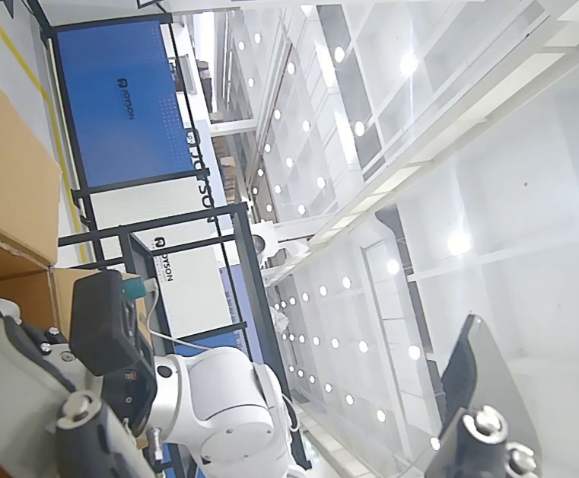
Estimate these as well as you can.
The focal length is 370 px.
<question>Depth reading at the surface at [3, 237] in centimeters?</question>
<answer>31</answer>
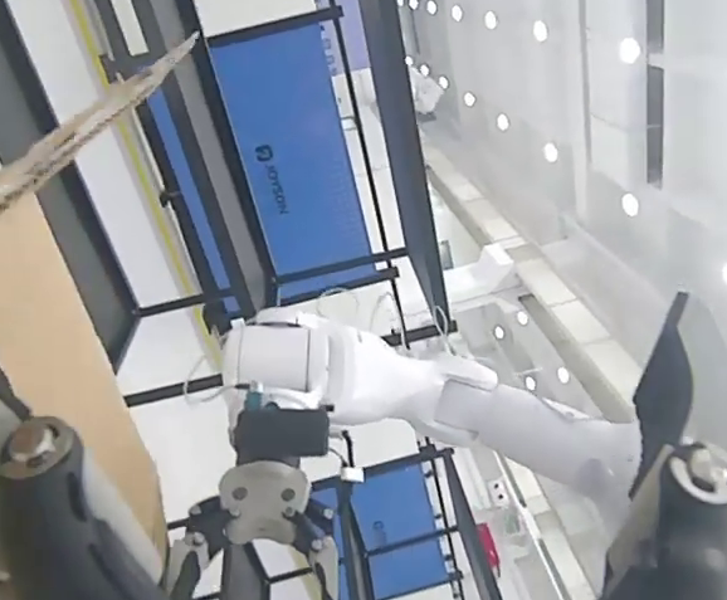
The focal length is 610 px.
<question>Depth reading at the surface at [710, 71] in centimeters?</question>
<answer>436</answer>
